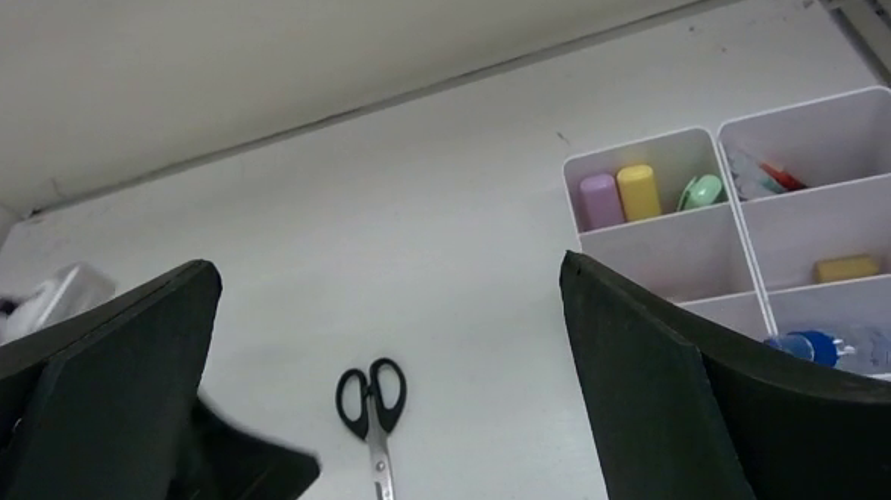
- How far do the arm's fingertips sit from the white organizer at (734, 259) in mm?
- about 322 millimetres
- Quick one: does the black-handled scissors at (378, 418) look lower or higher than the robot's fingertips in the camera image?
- lower
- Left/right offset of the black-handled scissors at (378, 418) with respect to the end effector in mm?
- left 20 millimetres
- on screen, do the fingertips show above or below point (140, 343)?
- above
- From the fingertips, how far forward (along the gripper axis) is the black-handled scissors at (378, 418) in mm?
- about 90 millimetres
